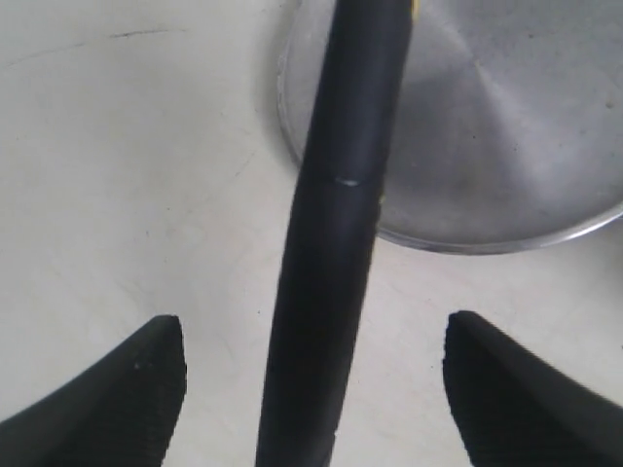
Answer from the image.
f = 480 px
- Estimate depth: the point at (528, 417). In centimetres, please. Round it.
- Maybe 8 cm.
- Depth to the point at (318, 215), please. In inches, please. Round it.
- It's roughly 4 in from the lens.
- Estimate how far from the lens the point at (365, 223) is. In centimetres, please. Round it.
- It's 10 cm away.
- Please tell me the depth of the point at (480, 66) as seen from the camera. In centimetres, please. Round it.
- It's 24 cm away.
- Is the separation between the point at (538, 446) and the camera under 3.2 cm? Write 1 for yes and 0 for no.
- 0
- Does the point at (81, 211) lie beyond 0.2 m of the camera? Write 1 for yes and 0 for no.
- 1
